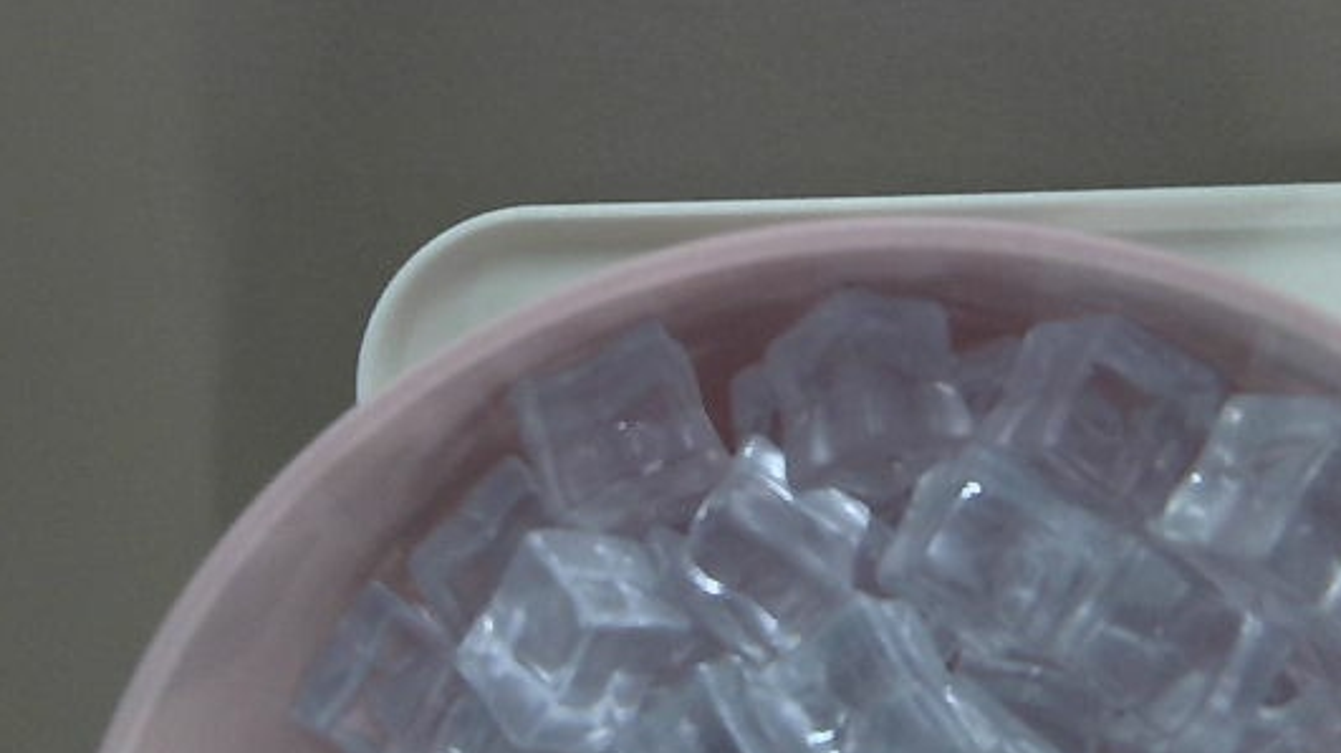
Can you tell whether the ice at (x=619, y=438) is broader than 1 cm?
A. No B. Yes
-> B. Yes
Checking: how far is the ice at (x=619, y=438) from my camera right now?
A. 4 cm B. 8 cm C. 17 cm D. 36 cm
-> C. 17 cm
